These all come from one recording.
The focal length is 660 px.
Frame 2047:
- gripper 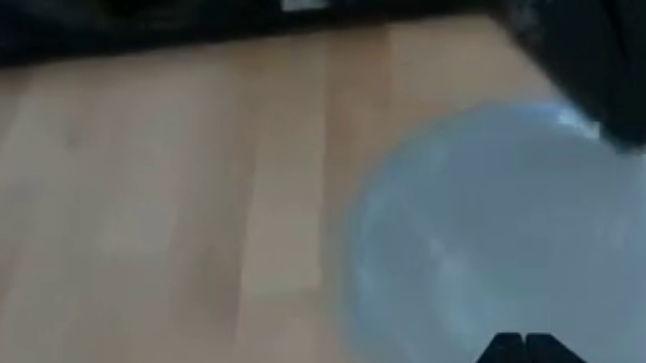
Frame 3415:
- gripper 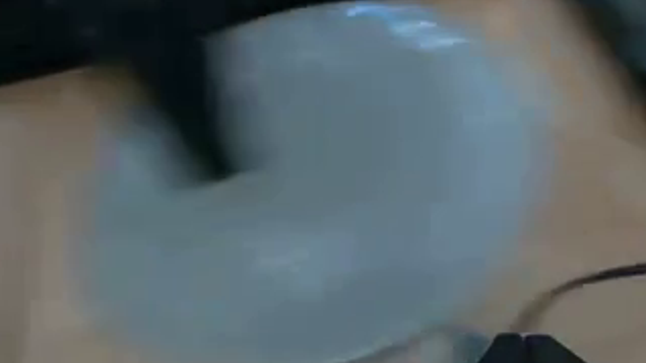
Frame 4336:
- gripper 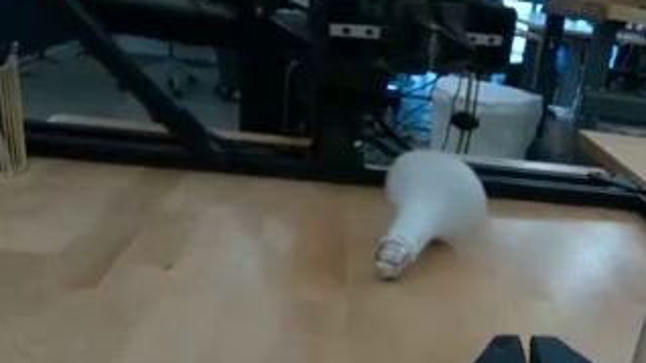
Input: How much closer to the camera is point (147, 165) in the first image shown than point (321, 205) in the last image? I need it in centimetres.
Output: 24.5 cm
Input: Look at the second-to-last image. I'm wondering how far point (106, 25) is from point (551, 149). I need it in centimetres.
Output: Roughly 28.3 cm
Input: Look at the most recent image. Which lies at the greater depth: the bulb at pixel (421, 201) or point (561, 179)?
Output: Point (561, 179)
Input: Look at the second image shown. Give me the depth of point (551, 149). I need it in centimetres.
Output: Roughly 35.3 cm
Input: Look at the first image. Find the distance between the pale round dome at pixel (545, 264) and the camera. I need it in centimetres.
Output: Roughly 16.9 cm
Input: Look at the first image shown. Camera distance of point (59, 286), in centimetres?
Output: Roughly 39.1 cm
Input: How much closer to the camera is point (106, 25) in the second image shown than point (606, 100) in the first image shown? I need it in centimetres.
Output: 2.0 cm
